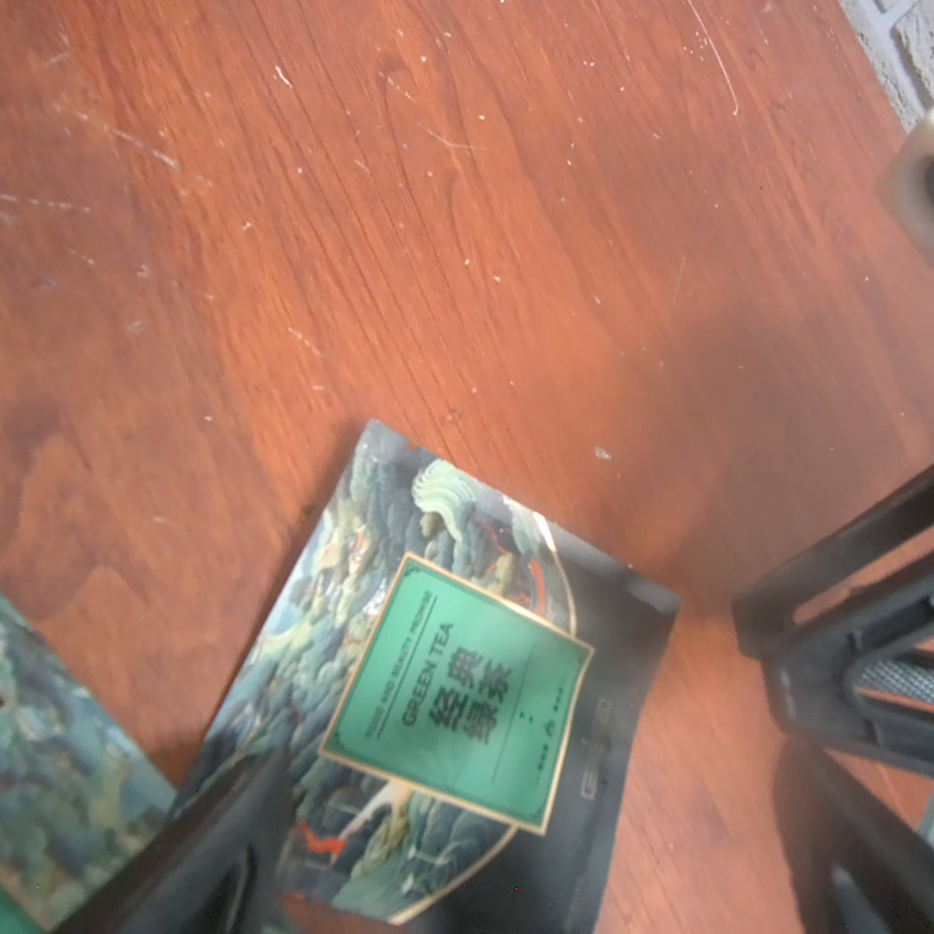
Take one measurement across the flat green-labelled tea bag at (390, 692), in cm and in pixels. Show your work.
Real size: about 9.2 cm
Opposite edges: (261, 627), (618, 809)
Size in the image = sqrt((618 - 261)^2 + (809 - 627)^2) = 401 px
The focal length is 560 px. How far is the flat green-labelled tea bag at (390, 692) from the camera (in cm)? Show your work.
Depth = focal length * real size / size in the image = 560 * 9.2 / 401 = 12.8 cm
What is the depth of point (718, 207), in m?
0.246
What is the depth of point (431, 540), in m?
0.129
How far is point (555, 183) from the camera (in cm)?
19.1
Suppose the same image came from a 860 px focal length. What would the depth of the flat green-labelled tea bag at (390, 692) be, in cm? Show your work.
Depth = focal length * real size / size in the image = 860 * 9.2 / 401 = 19.7 cm
